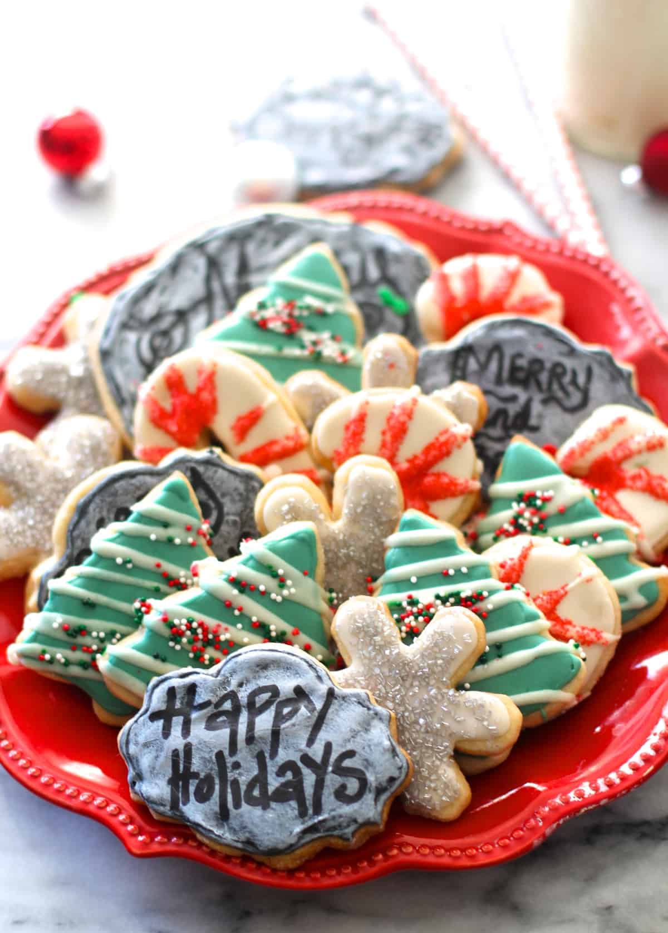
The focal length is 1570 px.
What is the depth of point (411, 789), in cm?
45.7
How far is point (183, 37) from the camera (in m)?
0.772
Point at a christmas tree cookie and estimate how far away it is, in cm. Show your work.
Location: (114, 592)
Edge pixels: (48, 676), (190, 487)
Apparent span = √((190 - 48)² + (676 - 487)²) = 236 px
Actual span ≈ 7.2 cm
Distance = focal length × actual span / apparent span = 1570 × 7.2 / 236 = 47.9 cm
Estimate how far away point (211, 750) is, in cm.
44.8
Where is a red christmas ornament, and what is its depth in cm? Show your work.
Location: (70, 142)
Edge pixels: (48, 163), (94, 118)
Apparent span = √((94 - 48)² + (163 - 118)²) = 64 px
Actual span ≈ 2.8 cm
Distance = focal length × actual span / apparent span = 1570 × 2.8 / 64 = 68.7 cm
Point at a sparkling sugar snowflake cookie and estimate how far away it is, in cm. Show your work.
Location: (427, 697)
Edge pixels: (366, 596), (470, 798)
Apparent span = √((470 - 366)² + (798 - 596)²) = 227 px
Actual span ≈ 6.6 cm
Distance = focal length × actual span / apparent span = 1570 × 6.6 / 227 = 45.6 cm
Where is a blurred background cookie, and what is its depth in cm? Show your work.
Location: (357, 133)
Edge pixels: (239, 122), (461, 145)
Apparent span = √((461 - 239)² + (145 - 122)²) = 223 px
Actual span ≈ 9.7 cm
Distance = focal length × actual span / apparent span = 1570 × 9.7 / 223 = 68.3 cm
